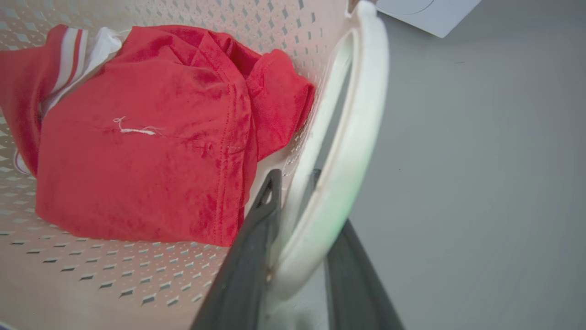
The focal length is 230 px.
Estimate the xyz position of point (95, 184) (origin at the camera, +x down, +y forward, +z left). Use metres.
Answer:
(0.017, 0.167, 0.147)

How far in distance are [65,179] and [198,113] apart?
111 mm

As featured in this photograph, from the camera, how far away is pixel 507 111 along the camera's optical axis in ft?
1.364

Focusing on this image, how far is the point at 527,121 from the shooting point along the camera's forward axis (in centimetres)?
41.2

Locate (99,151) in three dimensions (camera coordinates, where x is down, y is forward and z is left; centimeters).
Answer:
(-0.8, 16.8, 14.5)

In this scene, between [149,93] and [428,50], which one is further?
[428,50]

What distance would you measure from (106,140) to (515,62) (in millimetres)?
666

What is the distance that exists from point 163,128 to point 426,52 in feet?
1.559

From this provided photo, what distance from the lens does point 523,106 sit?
41.7 cm

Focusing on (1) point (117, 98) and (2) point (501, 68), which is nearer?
(1) point (117, 98)

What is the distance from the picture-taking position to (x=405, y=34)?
0.432m

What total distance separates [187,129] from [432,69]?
0.451 metres

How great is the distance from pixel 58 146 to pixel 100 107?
42 millimetres

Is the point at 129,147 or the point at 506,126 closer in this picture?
the point at 129,147

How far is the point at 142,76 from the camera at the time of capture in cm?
18.4

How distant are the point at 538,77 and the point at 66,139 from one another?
72.8 cm

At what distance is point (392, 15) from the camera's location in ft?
1.352

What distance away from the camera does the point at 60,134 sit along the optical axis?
0.544 ft

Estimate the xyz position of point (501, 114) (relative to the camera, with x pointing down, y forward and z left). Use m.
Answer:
(-0.090, 0.415, -0.400)

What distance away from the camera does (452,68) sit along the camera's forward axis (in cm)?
42.5

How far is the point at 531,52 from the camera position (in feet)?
1.412
